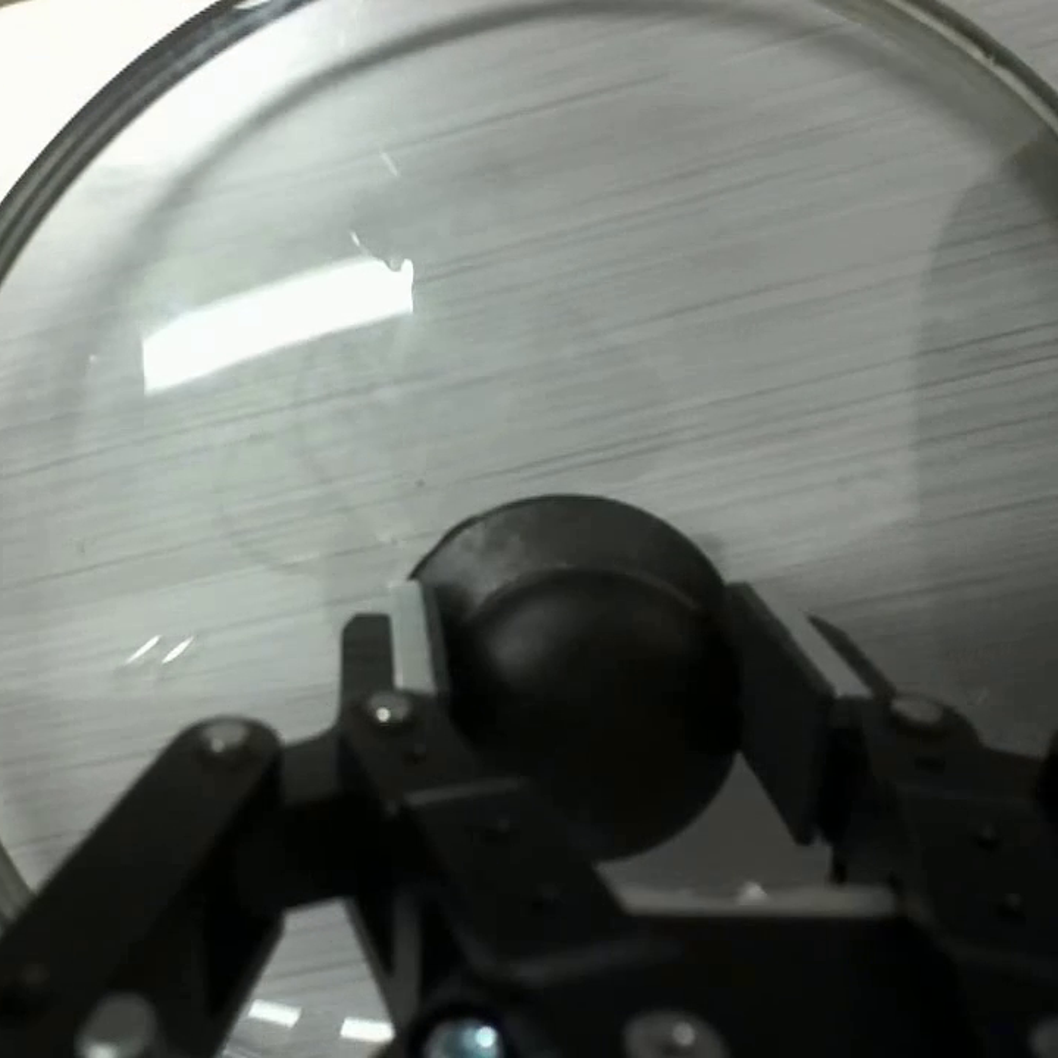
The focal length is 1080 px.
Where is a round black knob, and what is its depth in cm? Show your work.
Pixel: (572, 567)
Edges: (542, 497), (646, 848)
Apparent span = √((646 − 542)² + (848 − 497)²) = 366 px
Real span ≈ 5.5 cm
Distance = focal length × real span ÷ apparent span = 1080 × 5.5 ÷ 366 = 16.2 cm
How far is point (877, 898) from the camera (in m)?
0.103
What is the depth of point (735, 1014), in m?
0.080
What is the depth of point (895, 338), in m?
0.209
